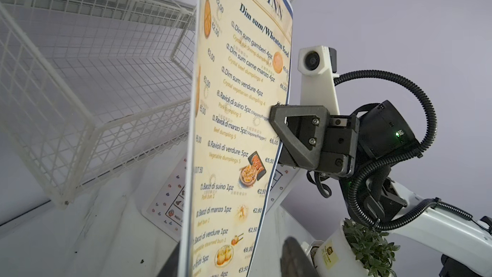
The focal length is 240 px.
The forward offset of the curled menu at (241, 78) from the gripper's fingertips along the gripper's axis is 12 cm.
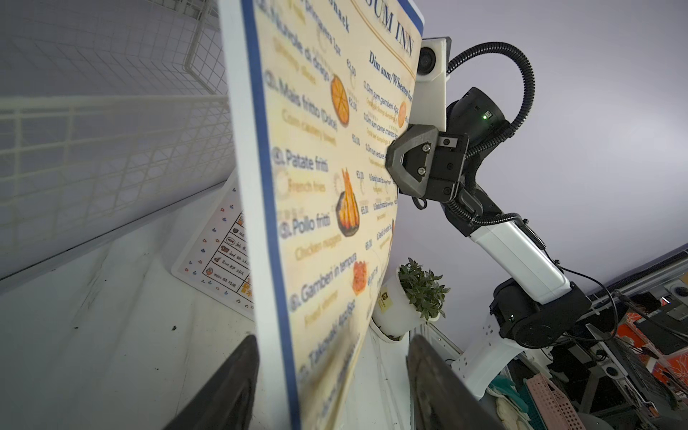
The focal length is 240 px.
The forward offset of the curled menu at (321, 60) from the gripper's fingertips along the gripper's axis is 4 cm.
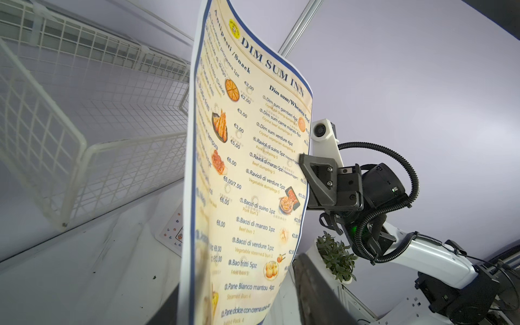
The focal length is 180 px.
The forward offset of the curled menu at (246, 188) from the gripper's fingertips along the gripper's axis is 9 cm.
